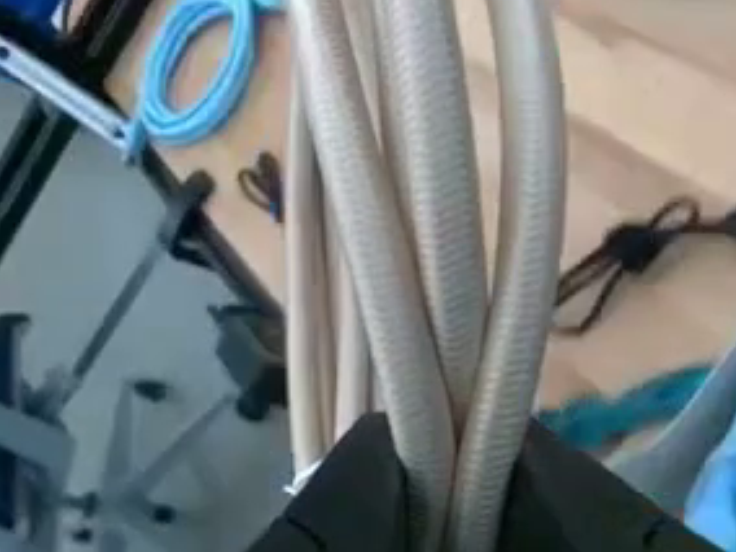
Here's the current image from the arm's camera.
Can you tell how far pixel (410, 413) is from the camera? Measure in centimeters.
8.5 cm
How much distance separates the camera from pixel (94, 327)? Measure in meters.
2.285 m
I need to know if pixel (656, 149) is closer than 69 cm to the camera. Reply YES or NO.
YES
